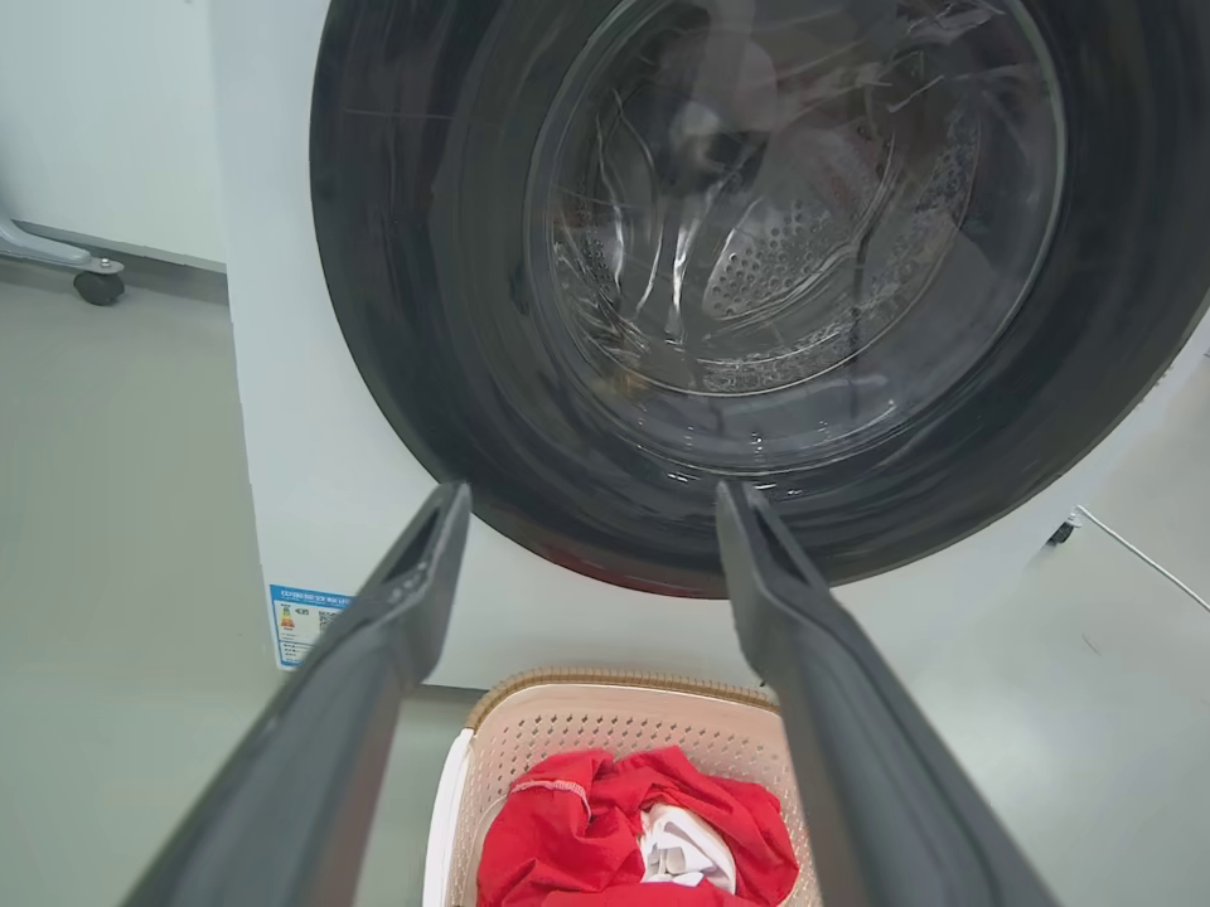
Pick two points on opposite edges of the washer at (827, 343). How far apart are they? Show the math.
Real size ≈ 56.0 cm
Edges: (236, 343), (1209, 343)
Size in the image = 1209 - 236 = 973 px
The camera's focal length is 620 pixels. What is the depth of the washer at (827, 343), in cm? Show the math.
Distance = focal length × real size / size in the image = 620 × 56.0 / 973 = 35.7 cm
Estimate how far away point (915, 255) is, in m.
0.364
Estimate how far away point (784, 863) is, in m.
0.467
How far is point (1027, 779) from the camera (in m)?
0.685
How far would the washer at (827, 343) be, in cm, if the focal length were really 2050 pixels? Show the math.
Distance = focal length × real size / size in the image = 2050 × 56.0 / 973 = 118.0 cm
